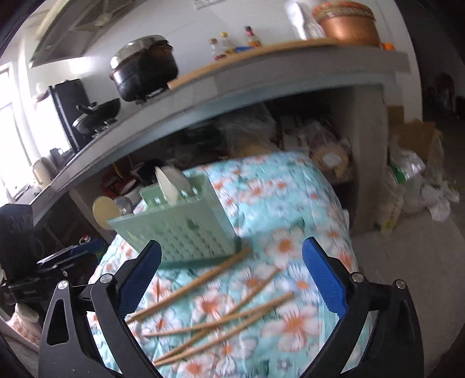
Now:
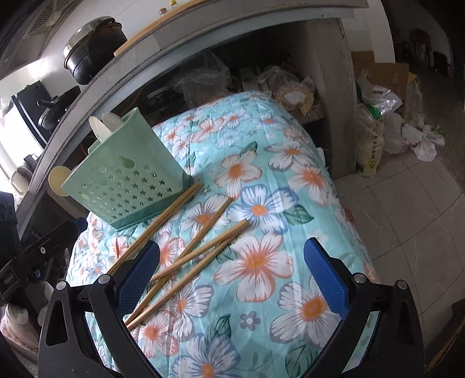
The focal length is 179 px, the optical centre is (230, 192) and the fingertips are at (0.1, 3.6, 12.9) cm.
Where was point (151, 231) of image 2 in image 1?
[198, 283]
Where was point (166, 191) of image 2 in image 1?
[219, 251]
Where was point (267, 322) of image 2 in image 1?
[296, 366]
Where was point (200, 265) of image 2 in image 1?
[248, 321]
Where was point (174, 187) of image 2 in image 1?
[227, 250]
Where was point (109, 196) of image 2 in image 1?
[160, 243]
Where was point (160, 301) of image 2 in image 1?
[206, 345]
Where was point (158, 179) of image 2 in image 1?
[217, 242]
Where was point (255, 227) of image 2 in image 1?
[298, 298]
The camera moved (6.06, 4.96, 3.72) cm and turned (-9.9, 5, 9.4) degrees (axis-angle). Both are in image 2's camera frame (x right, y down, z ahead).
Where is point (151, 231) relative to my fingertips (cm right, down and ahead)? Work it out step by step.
Match in image 1: (198, 283)
Lens distortion: too large to triangulate
Depth: about 23.1 cm
Right of the camera: about -11.2 cm
Down from the camera: about 5.6 cm
From the fingertips = (right, down, depth) - fingertips = (-11.2, 5.6, 23.1) - (0.1, 3.6, 12.9) = (-11.3, 2.0, 10.2) cm
Would the fingertips close on that exact spot? no
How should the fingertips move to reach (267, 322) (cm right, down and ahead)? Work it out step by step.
Match in image 1: (296, 366)
Lens distortion: too large to triangulate
Depth: about 11.3 cm
Right of the camera: about 2.9 cm
Down from the camera: about 10.4 cm
From the fingertips = (right, down, depth) - fingertips = (2.9, 10.4, 11.3) - (0.1, 3.6, 12.9) = (2.8, 6.8, -1.6) cm
Would the fingertips close on that exact spot? no
